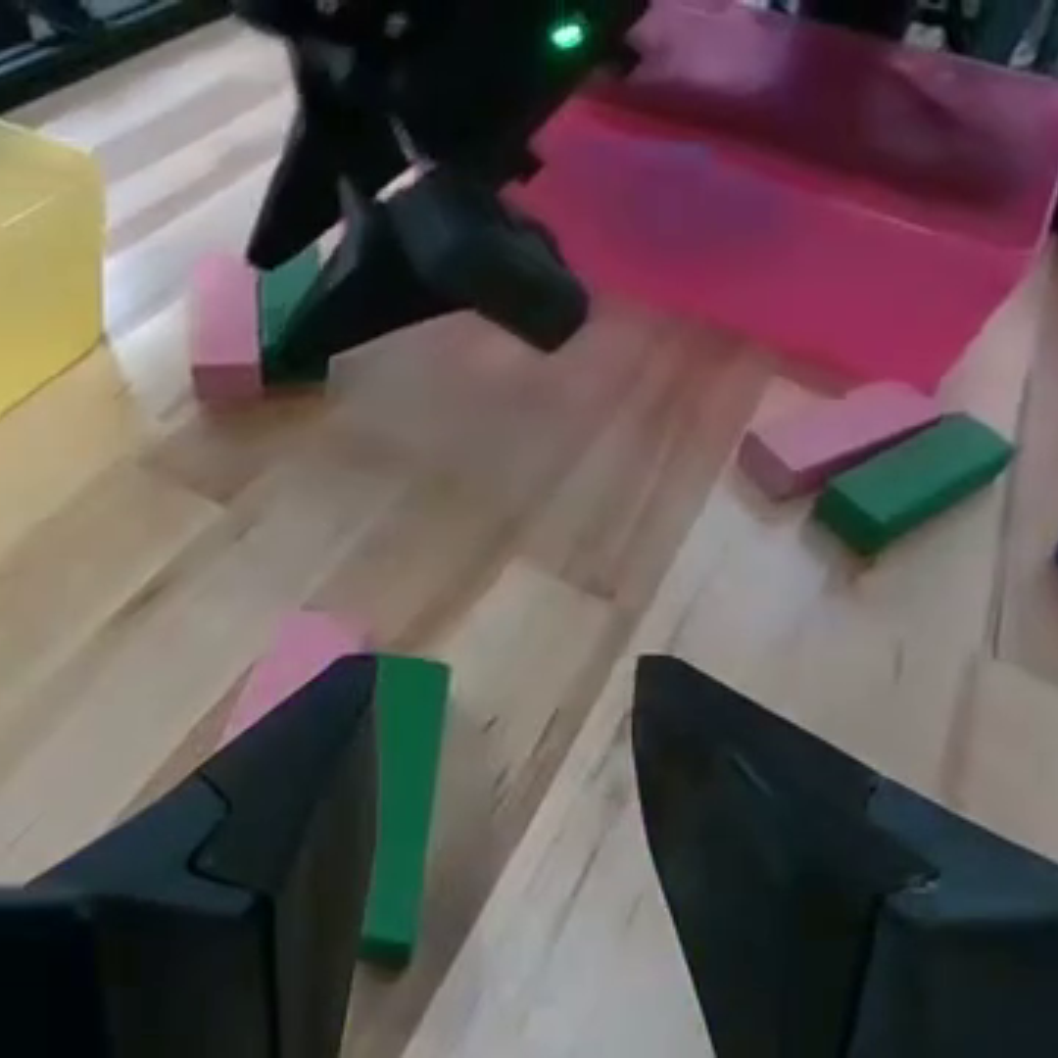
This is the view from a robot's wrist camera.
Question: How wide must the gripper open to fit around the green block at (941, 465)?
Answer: 26 millimeters

